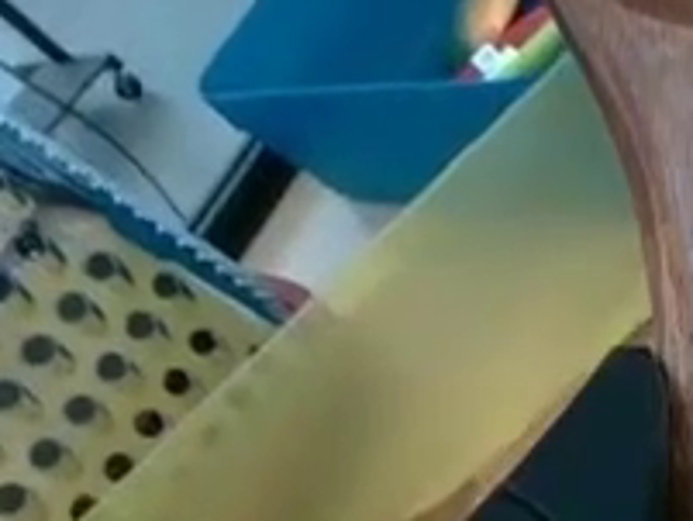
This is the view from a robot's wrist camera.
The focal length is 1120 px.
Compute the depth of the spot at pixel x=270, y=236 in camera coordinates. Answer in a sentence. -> From where the picture was taken, the spot at pixel x=270, y=236 is about 18.1in away.
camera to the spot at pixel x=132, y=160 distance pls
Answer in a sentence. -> The spot at pixel x=132, y=160 appears at a camera distance of 122.7in.
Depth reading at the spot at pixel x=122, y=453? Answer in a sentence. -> The depth of the spot at pixel x=122, y=453 is 12.1in.
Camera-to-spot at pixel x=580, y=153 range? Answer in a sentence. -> The spot at pixel x=580, y=153 lies at roughly 11.3in from the camera.
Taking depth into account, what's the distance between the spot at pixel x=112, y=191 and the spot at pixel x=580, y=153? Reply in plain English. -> Straight-line distance, the spot at pixel x=112, y=191 to the spot at pixel x=580, y=153: 4.9in.
